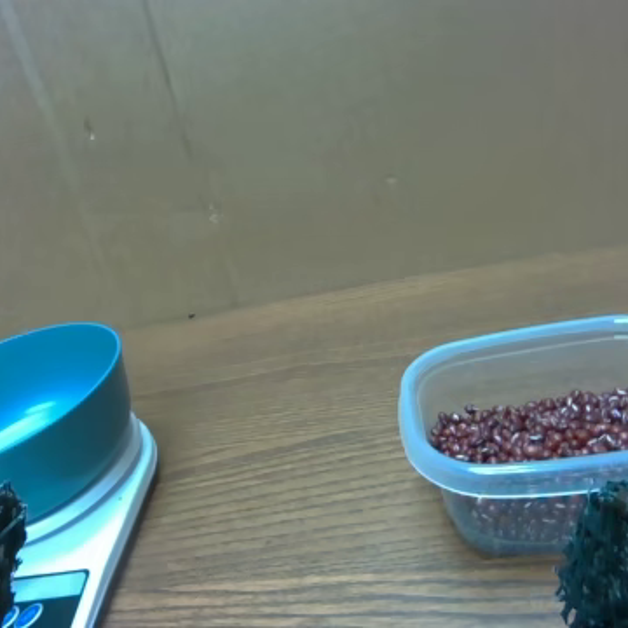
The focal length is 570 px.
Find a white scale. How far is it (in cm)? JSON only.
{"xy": [81, 538], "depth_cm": 33.8}
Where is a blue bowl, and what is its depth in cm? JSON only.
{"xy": [14, 417], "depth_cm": 43.2}
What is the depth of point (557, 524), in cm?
25.9
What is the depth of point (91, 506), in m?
0.352
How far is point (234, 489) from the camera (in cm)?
38.1
